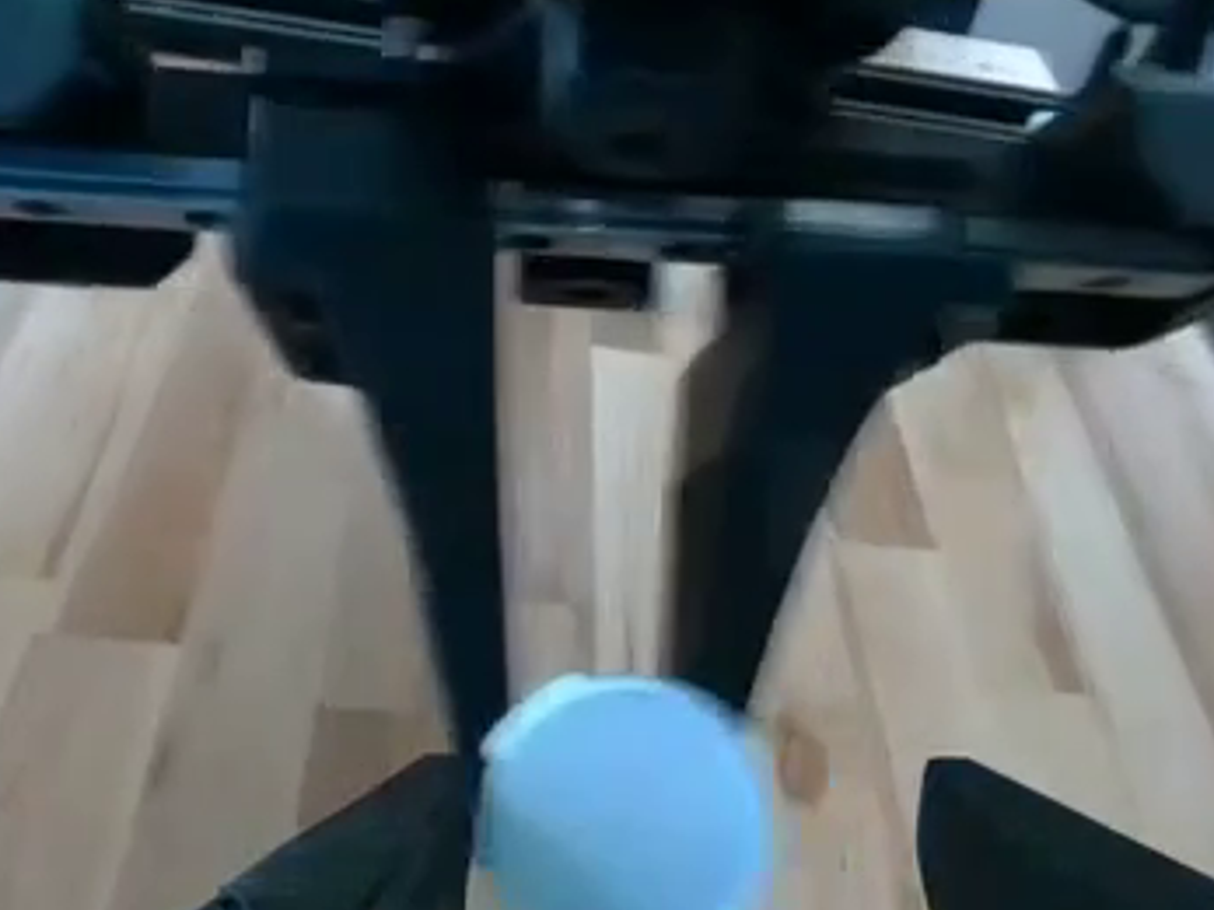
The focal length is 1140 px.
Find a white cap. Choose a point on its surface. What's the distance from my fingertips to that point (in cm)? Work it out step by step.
Where the fingertips would meet: pixel (718, 813), depth ≈ 11.0 cm
White cap: pixel (624, 855), depth ≈ 10.1 cm
Forward = object depth − fingertip depth = 10.1 − 11.0 = -0.9 cm
Right of the fingertips ≈ -0.9 cm
Down from the fingertips ≈ 0.2 cm
Total distance = √(forward² + right² + down²) = √((-0.9)² + (-0.9)² + 0.2²) = 1.3 cm
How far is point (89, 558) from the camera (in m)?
0.37
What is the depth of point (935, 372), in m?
0.51
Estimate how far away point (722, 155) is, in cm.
13.8
